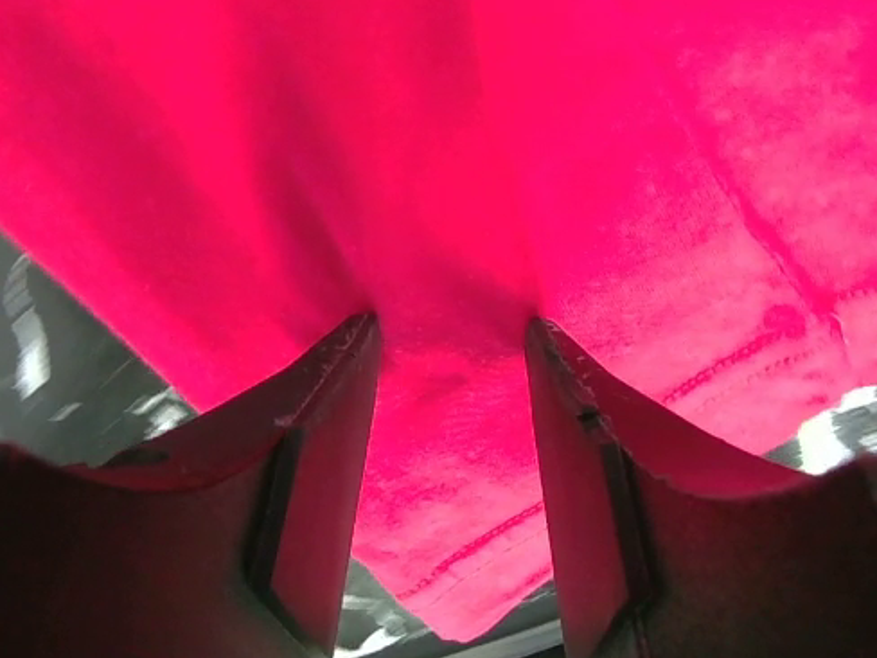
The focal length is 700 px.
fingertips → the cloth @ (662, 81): 7 centimeters
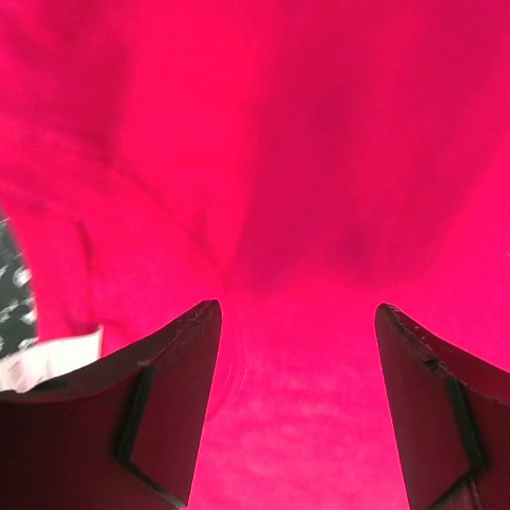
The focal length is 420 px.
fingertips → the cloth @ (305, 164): 5 centimeters
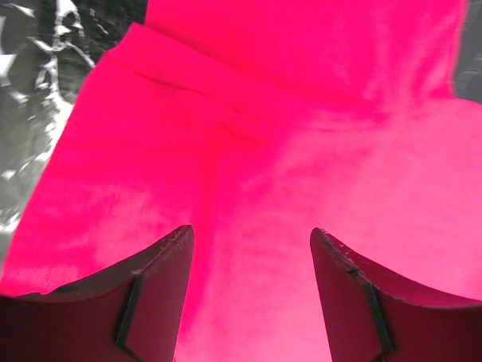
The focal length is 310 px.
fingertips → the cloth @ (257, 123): 7 centimeters
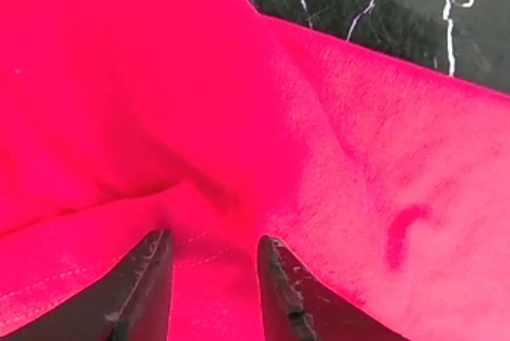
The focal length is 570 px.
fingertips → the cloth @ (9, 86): 7 centimeters
